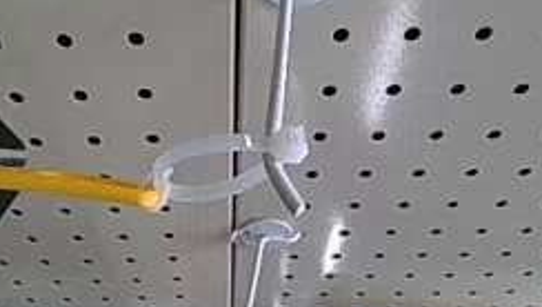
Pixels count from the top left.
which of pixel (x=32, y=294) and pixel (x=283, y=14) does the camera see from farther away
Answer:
pixel (x=32, y=294)
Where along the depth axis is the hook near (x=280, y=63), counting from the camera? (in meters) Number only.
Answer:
0.136
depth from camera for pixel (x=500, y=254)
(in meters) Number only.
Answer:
0.340
